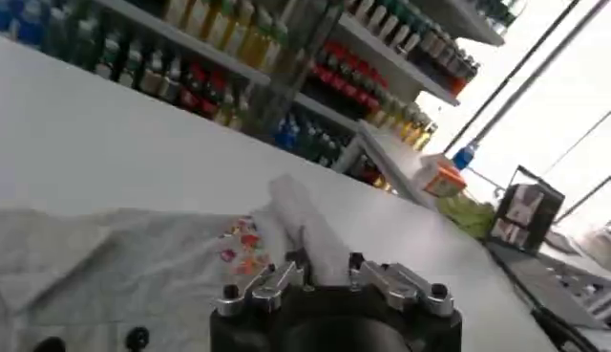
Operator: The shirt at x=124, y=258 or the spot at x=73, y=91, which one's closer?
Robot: shirt at x=124, y=258
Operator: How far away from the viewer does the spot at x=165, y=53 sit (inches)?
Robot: 50
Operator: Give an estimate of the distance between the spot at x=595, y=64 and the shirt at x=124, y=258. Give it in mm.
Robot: 3383
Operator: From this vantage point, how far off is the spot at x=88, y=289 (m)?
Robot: 0.23
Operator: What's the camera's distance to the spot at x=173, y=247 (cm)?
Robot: 30
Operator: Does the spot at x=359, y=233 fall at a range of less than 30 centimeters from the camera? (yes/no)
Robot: No.
